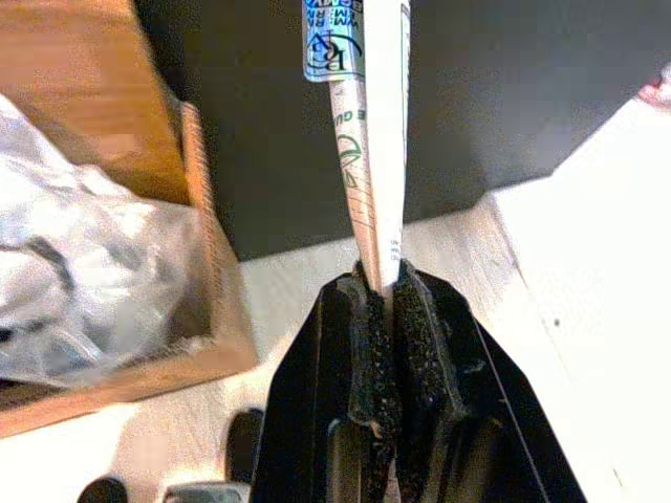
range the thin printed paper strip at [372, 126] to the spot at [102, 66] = 255mm.
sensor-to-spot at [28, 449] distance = 609mm.
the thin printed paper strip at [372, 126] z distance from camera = 84mm.
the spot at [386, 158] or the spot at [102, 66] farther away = The spot at [102, 66].
